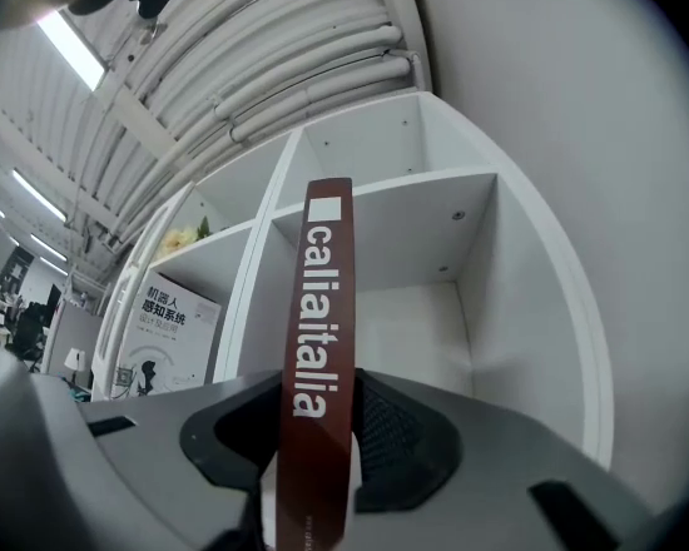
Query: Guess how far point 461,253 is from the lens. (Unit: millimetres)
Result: Approximately 271 mm.
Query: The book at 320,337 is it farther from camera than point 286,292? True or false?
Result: False.
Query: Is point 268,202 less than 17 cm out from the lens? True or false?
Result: False.
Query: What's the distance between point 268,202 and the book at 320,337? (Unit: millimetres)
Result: Approximately 222 mm.
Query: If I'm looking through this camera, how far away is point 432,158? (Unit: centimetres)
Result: Approximately 35.1 cm.
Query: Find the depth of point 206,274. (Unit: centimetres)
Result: Approximately 33.8 cm.
